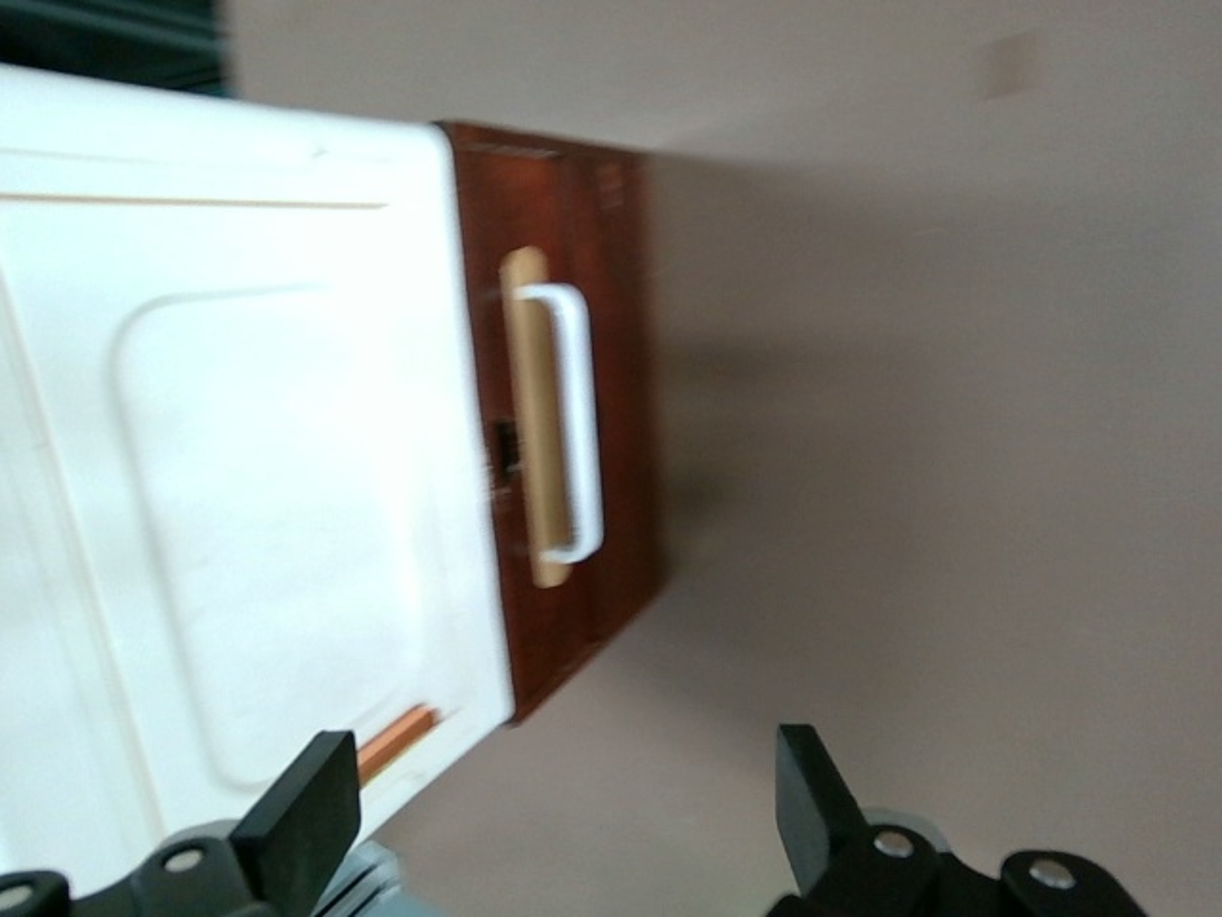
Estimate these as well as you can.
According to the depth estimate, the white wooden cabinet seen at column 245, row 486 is 0.294 meters from the camera.
